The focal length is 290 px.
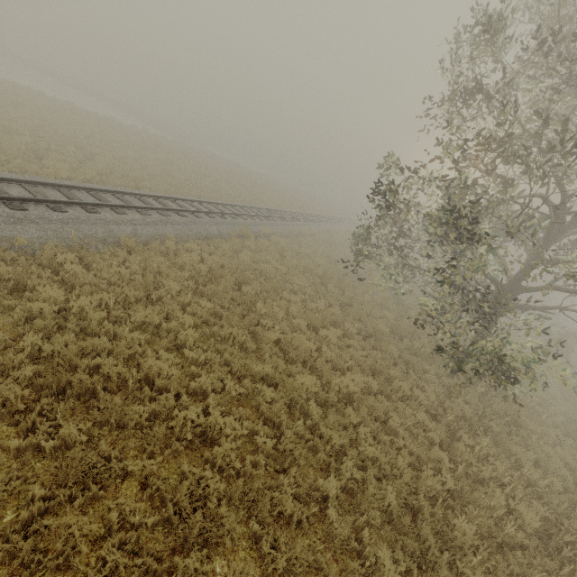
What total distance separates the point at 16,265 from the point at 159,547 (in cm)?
702

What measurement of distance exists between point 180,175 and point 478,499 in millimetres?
26261

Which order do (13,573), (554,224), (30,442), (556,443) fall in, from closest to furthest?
(13,573) < (30,442) < (554,224) < (556,443)

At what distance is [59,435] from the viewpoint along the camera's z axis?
427 centimetres

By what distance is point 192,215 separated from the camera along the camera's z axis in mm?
14906

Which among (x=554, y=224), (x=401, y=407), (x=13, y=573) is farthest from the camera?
(x=554, y=224)

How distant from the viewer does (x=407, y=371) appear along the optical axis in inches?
451

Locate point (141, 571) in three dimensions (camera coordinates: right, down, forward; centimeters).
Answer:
(-184, 352, 360)

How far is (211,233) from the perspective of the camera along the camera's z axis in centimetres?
1455

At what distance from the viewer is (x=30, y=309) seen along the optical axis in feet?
20.4

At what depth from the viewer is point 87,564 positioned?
3.57m

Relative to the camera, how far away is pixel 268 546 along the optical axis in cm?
429

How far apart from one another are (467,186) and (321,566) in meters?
8.98

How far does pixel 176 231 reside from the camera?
500 inches

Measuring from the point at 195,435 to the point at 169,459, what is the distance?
0.56 metres

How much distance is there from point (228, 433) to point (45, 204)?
946 cm

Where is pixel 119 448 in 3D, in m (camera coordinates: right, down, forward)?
(-2.72, 2.57, 4.64)

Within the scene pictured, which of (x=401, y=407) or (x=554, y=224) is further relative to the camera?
(x=554, y=224)

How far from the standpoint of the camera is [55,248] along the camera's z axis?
7863 millimetres

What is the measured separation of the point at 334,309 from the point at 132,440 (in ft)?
29.4

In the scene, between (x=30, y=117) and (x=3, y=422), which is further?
(x=30, y=117)

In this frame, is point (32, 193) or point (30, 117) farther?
point (30, 117)
